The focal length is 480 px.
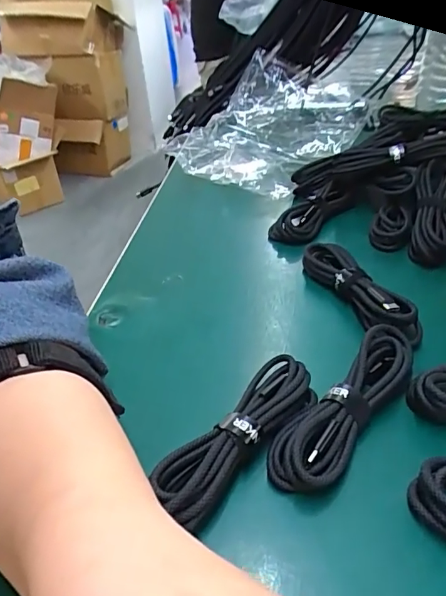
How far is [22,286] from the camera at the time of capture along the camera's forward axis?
233mm

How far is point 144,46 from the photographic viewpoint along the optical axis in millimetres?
2398

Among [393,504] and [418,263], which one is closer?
[393,504]

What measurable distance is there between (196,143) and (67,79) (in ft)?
7.02

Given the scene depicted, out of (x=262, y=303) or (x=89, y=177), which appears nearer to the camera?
(x=262, y=303)

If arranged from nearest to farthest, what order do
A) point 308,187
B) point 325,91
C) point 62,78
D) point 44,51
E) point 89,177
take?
1. point 308,187
2. point 325,91
3. point 44,51
4. point 62,78
5. point 89,177

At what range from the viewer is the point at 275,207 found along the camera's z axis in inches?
18.52

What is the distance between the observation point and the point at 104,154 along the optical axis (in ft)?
8.06

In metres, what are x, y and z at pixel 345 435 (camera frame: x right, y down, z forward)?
(0.062, 0.070, 0.243)

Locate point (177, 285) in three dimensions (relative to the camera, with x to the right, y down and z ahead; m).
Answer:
(-0.036, -0.010, 0.374)

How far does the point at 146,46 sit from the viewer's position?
238.6cm

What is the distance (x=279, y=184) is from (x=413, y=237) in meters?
0.15

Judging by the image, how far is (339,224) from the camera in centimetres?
44.2

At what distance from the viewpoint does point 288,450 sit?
0.23 metres

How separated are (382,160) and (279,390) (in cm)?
28.0

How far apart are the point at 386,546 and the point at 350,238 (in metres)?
0.27

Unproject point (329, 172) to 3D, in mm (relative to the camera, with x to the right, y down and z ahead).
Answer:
(104, -123, 469)

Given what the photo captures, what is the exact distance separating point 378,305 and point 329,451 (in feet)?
0.35

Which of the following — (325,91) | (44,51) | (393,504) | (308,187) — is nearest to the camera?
(393,504)

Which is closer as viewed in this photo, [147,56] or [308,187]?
[308,187]

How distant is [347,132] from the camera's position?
60.0 cm

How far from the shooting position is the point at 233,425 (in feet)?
0.77

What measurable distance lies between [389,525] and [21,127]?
2.25 m
